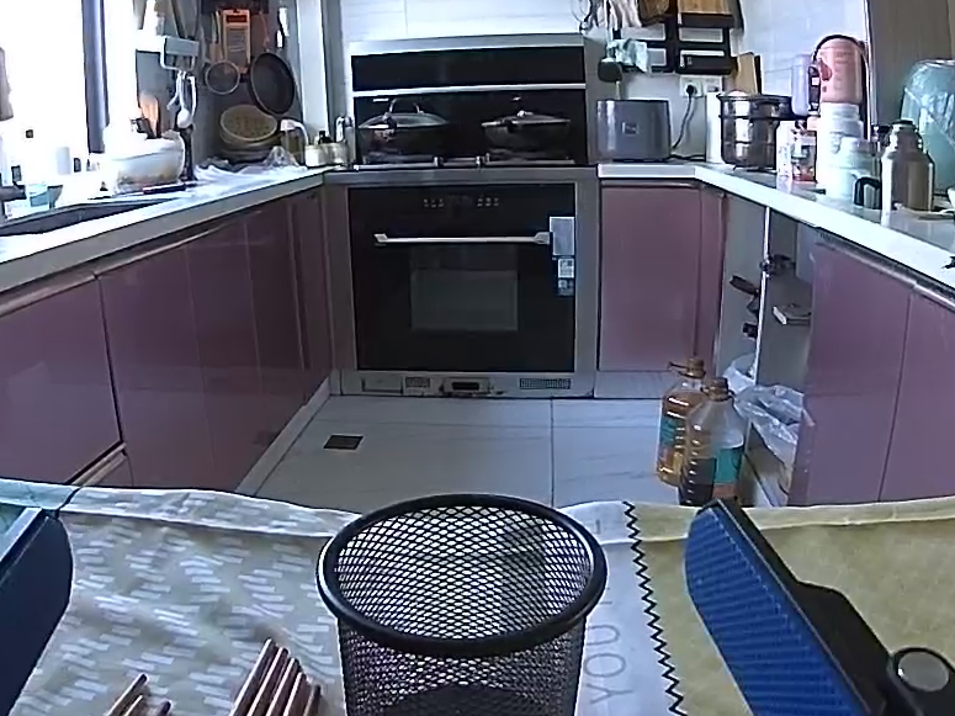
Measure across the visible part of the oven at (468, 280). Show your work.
Physical span ≈ 85.4 cm
Endpoints: (341, 280), (597, 280)
Apparent span = 597 - 341 = 256 px
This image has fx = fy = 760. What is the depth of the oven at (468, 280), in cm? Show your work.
Depth = focal length * physical span / apparent span = 760 * 85.4 / 256 = 253.5 cm
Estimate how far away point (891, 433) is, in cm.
89.8
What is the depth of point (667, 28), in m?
2.619
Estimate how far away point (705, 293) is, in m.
2.325
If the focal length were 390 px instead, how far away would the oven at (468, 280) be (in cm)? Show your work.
Depth = focal length * physical span / apparent span = 390 * 85.4 / 256 = 130.1 cm
